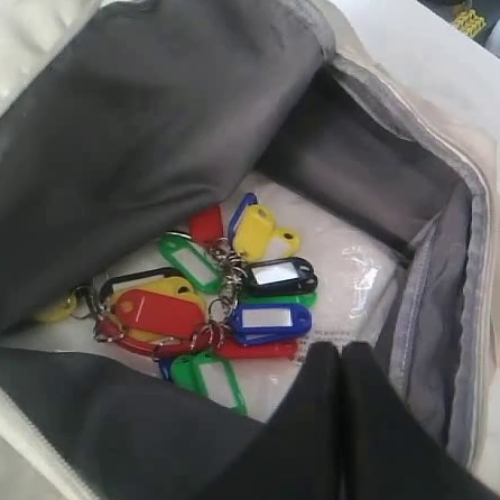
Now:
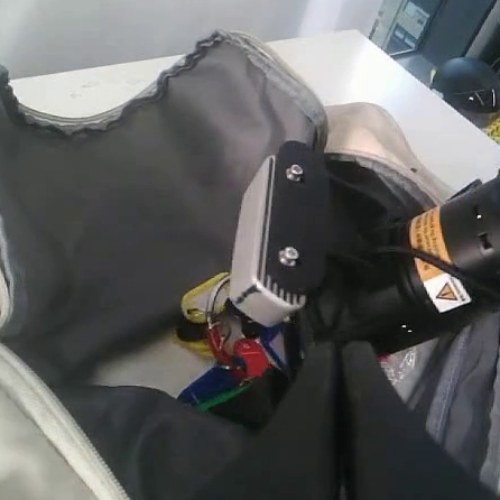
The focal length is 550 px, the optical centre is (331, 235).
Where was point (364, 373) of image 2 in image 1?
on the gripper
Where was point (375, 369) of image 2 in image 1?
on the gripper
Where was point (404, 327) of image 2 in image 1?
moved
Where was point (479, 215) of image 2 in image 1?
moved
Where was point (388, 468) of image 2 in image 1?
on the gripper
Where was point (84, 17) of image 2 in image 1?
out of view
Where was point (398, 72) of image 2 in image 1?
out of view
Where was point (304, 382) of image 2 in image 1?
on the gripper
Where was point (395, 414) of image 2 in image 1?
on the gripper
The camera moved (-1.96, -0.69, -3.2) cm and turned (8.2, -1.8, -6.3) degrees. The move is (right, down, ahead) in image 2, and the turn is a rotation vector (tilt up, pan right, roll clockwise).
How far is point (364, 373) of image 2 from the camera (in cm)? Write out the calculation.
Same point in image 1: it moves with the camera, so can't triangulate
Depth by eye ≈ 9.9 cm
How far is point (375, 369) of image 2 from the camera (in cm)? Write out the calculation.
Same point in image 1: it moves with the camera, so can't triangulate
Depth by eye ≈ 10.1 cm
